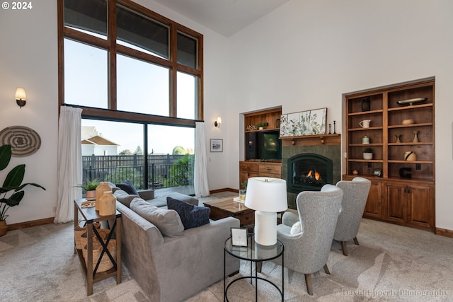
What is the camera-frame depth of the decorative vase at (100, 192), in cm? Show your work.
Opposite edges: (110, 185), (95, 209)
Physical size across the view ~ 32.4 cm
Size in the image = sqrt((110 - 95)**2 + (209 - 185)**2) = 28 px
Focal length ~ 210 px
Distance = focal length * physical size / size in the image = 210 * 32.4 / 28 = 243.0 cm
